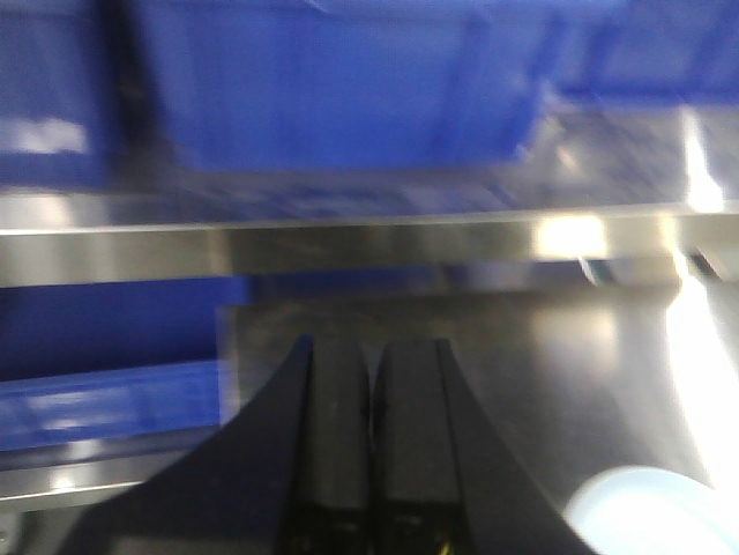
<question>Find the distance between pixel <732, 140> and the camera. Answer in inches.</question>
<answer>About 24.4 inches</answer>
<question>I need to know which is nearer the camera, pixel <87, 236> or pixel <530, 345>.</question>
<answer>Pixel <87, 236></answer>
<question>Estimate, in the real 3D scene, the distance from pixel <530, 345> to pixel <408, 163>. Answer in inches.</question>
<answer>About 7.8 inches</answer>
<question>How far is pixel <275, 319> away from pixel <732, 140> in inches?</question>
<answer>About 20.8 inches</answer>
